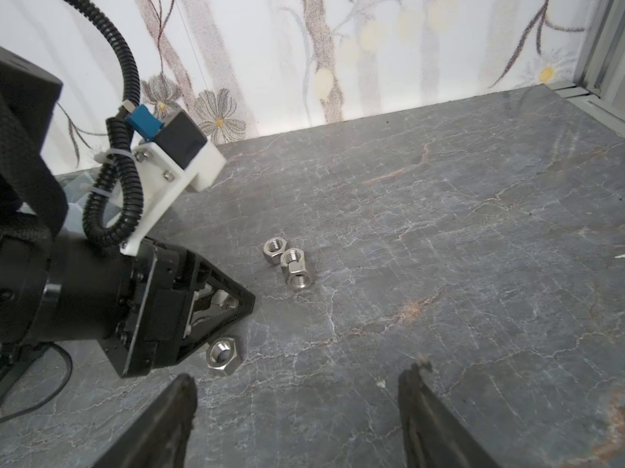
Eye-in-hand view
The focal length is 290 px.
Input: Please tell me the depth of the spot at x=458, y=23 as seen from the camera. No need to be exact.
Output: ~0.42 metres
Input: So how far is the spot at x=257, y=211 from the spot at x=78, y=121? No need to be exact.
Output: ~0.47 metres
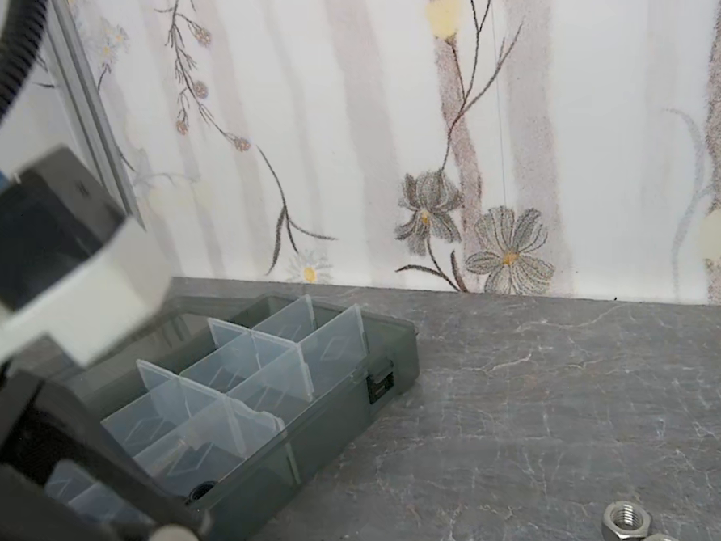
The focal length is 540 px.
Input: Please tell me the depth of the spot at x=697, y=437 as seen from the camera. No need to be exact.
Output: ~0.35 metres
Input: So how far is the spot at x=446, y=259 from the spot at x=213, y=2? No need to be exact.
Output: ~0.40 metres
